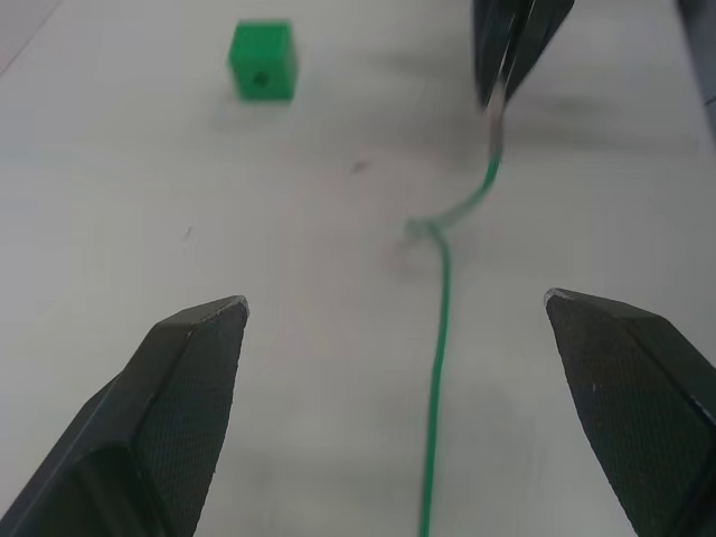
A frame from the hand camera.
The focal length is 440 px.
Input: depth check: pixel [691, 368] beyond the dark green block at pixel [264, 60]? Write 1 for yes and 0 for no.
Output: 0
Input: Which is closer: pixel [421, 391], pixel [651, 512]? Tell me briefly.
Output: Pixel [651, 512] is nearer the lens.
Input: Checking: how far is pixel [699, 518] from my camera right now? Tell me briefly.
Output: Approximately 60 millimetres.
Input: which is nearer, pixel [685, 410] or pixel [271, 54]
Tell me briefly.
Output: Pixel [685, 410], I think.
